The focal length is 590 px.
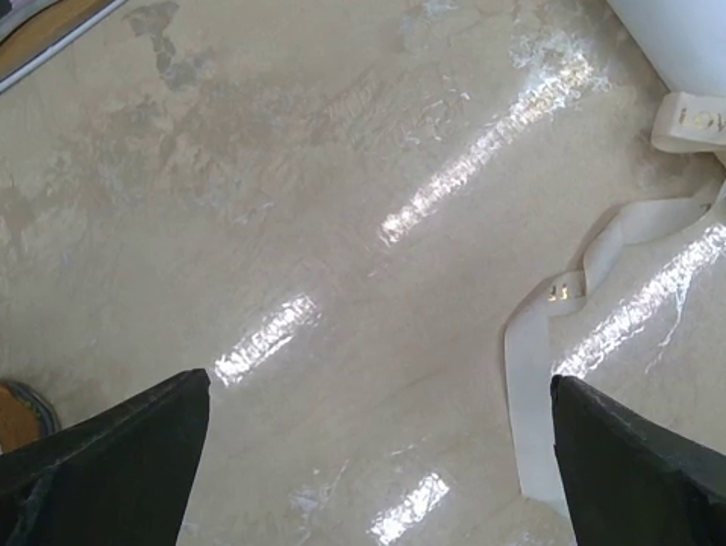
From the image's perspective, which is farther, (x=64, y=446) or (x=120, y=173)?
(x=120, y=173)

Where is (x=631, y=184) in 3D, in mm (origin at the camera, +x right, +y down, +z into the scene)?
(161, -53, 342)

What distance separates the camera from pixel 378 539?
345mm

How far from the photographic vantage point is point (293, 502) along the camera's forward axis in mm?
350

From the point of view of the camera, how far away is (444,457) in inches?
13.55

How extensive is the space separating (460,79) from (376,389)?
7.53 inches

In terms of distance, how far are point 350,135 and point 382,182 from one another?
3.4 cm

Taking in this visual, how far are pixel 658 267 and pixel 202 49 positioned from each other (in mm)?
304

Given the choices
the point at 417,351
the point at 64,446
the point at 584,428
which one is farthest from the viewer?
the point at 417,351

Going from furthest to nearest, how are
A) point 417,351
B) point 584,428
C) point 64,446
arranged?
point 417,351, point 584,428, point 64,446

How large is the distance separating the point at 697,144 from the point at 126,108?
328mm

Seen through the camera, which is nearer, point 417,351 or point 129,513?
point 129,513

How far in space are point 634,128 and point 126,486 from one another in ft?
1.104

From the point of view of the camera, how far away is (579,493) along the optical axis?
12.0cm

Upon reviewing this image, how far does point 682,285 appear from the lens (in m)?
0.338

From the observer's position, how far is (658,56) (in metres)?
0.316

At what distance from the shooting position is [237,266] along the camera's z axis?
0.359 m

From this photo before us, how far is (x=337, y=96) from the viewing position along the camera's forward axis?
35.9 cm

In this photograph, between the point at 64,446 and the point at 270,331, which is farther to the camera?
the point at 270,331

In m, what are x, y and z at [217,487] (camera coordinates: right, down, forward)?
(-0.086, 0.127, 0.354)

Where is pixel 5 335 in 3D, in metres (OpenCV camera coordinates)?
(-0.214, 0.038, 0.368)

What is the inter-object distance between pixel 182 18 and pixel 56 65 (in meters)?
0.081

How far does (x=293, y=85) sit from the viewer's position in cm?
36.1
